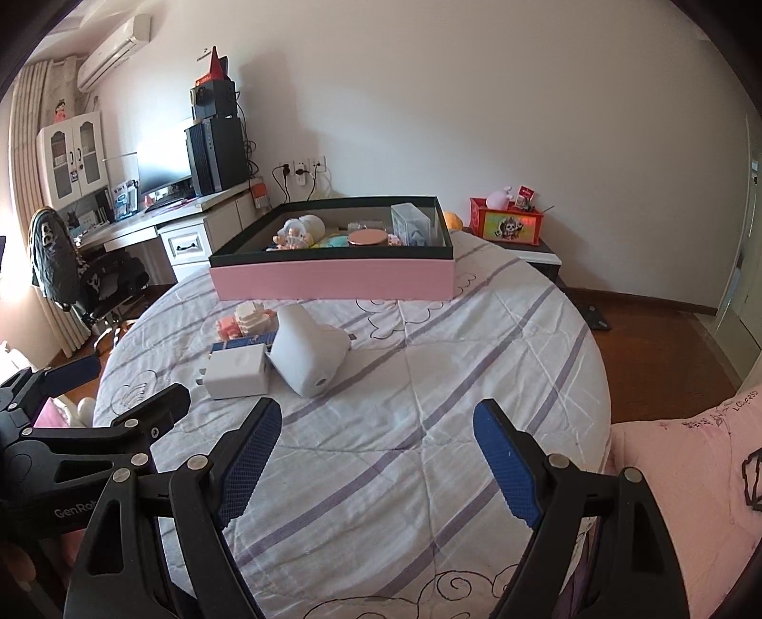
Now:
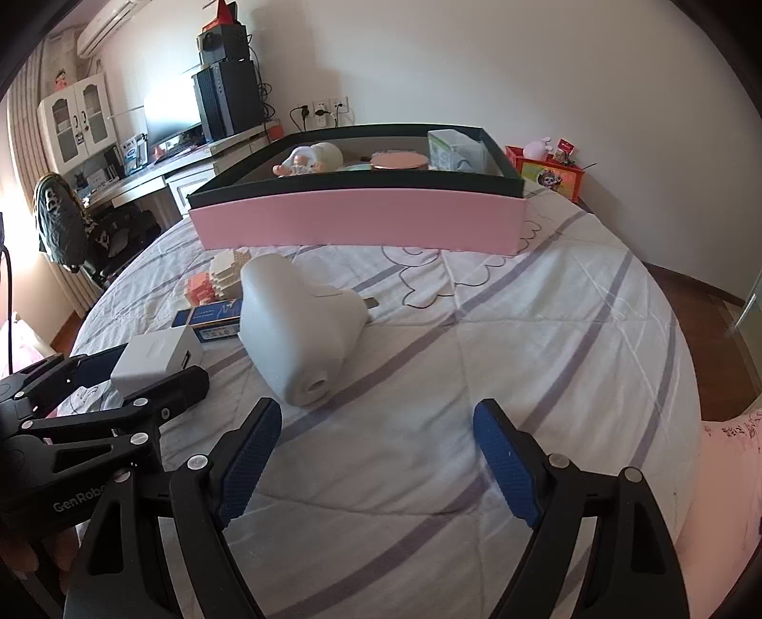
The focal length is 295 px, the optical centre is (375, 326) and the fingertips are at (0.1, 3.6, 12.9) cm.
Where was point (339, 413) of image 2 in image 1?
[332, 400]
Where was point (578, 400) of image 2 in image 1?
[487, 385]
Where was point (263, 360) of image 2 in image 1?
[287, 369]
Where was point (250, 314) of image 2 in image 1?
[281, 342]
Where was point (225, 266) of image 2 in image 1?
[249, 312]
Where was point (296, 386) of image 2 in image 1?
[309, 383]
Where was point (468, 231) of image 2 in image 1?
[415, 286]
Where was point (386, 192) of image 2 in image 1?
[358, 262]
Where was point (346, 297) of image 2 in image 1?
[338, 332]
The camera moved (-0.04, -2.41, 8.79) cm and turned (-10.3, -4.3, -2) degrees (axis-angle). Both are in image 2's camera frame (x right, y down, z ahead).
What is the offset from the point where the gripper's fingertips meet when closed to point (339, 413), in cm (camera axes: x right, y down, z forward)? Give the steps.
Same point in image 1: (332, 400)
Lens distortion: small
With the camera's turn undone = (332, 400) rotated by (10.3, 4.3, 2) degrees = (354, 344)
Shift in y = 344 − 413 = -69 px
Pixels from centre = 344 − 326 = 18 px
Depth = (focal length × move down − pixels from centre × move ahead) ÷ shift = (295 × (-2.41) − 18 × 8.79) ÷ (-69) = (-710.95 − 158.22) ÷ (-69) = -869.17 ÷ (-69) = 12.6 cm
Right of the camera ≈ -1.6 cm
Down from the camera ≈ 3.9 cm
Offset = (right, down, depth) − fingertips = (-1.6, 3.9, 12.6) − (0.1, 3.6, 12.9) = (-1.7, 0.3, -0.3) cm
Between the fingers? yes
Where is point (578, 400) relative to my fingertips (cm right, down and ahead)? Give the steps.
Same point in image 1: (487, 385)
Lens distortion: too large to triangulate
Depth ≈ 11.1 cm
Right of the camera ≈ 9.6 cm
Down from the camera ≈ 3.5 cm
Offset = (right, down, depth) − fingertips = (9.6, 3.5, 11.1) − (0.1, 3.6, 12.9) = (9.5, -0.1, -1.8) cm
Between the fingers? no
